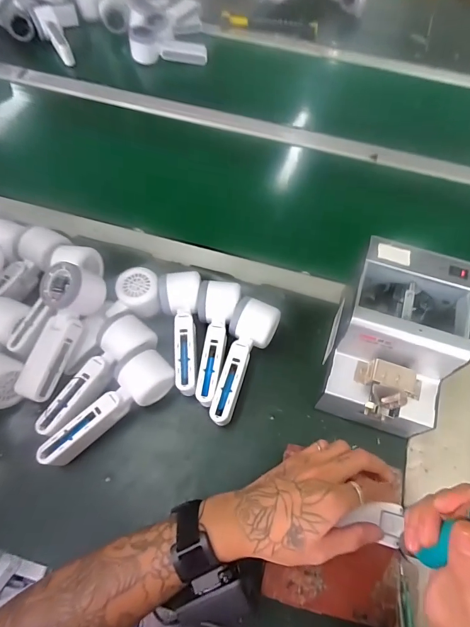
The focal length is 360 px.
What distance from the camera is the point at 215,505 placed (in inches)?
13.18

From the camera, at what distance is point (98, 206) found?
1144mm

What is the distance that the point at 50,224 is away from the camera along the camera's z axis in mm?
585

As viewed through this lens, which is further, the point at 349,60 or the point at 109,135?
the point at 109,135

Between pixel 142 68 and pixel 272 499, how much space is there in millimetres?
952

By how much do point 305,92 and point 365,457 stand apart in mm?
993

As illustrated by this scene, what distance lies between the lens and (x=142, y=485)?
42.2cm

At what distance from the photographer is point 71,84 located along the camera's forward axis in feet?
2.760

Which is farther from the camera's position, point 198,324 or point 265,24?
point 265,24

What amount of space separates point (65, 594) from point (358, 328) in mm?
354

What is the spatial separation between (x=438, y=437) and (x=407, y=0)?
2.574 meters

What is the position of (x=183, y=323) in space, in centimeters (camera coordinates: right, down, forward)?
(-6.4, 1.5, 46.6)

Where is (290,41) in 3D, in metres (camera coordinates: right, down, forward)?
(0.144, -0.672, 0.897)

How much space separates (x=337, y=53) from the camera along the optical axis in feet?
2.983

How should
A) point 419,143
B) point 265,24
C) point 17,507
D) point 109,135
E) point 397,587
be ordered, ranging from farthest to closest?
point 109,135
point 419,143
point 265,24
point 17,507
point 397,587

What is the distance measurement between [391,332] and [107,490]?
1.190 ft

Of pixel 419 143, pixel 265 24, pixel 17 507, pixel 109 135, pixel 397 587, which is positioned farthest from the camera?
pixel 109 135

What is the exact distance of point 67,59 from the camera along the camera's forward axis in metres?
0.820

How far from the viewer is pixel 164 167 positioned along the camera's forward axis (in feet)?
3.951

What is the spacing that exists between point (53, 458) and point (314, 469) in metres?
0.282

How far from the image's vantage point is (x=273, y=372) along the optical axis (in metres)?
0.471

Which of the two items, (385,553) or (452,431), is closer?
(385,553)

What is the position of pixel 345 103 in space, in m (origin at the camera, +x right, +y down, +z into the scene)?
(0.314, -0.583, 0.991)
